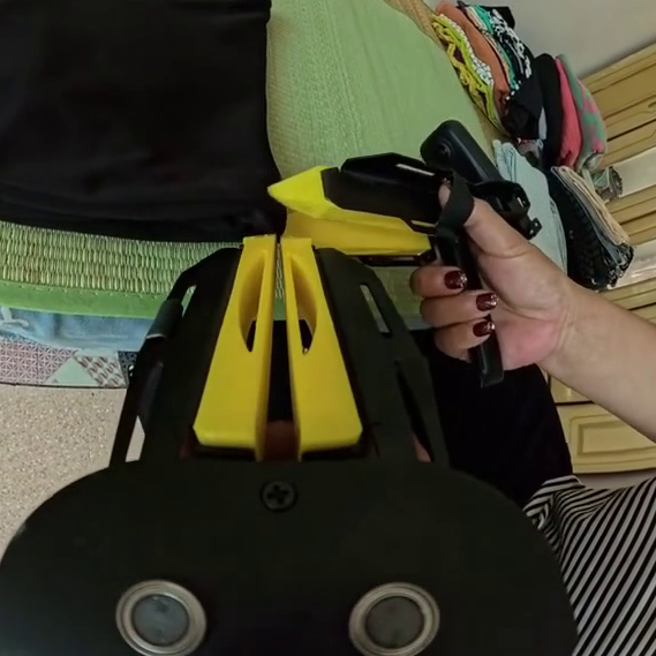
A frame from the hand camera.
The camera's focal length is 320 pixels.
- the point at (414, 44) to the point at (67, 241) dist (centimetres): 97.2
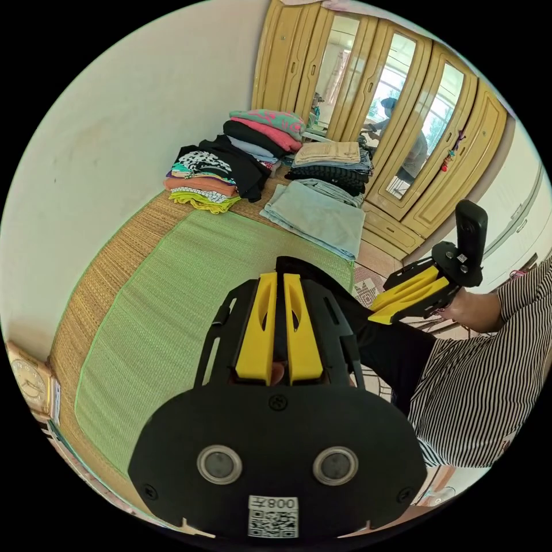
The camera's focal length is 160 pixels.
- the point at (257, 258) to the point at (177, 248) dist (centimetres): 37.6
